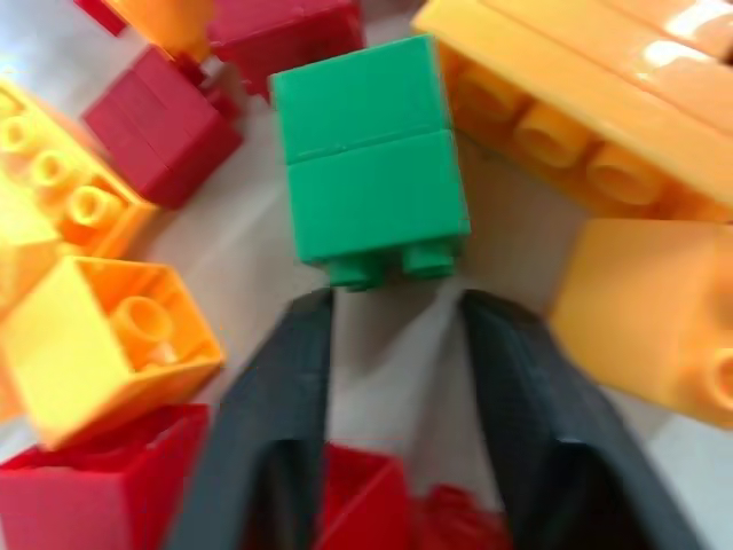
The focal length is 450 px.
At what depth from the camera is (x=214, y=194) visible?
0.383 feet

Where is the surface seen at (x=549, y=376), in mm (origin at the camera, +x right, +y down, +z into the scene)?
(26, 14, 63)

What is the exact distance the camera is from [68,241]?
0.333ft

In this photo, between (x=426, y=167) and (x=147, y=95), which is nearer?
(x=426, y=167)

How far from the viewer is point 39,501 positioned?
8.0 centimetres

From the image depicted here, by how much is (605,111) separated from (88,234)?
0.356 feet

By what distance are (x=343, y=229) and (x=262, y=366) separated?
0.090 feet

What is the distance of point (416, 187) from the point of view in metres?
0.078

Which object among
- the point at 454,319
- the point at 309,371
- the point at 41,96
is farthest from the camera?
the point at 41,96

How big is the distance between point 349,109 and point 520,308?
4.8 cm

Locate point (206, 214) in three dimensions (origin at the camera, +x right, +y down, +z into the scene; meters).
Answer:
(-0.041, -0.016, 0.117)

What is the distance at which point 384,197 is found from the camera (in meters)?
0.079

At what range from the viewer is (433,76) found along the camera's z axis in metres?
0.078

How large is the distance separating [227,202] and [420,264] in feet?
0.196

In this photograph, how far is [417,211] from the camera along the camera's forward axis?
0.077 m

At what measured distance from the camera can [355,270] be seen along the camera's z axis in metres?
0.082

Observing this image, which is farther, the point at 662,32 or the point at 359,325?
the point at 359,325

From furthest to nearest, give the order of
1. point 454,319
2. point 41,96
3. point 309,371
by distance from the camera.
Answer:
1. point 41,96
2. point 454,319
3. point 309,371

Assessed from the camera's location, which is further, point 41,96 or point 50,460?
point 41,96

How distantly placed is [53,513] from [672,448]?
114 mm

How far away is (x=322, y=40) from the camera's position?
3.71 inches

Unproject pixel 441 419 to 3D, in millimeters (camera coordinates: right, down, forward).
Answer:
(16, 30, 96)

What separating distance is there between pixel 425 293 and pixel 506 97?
0.043 metres
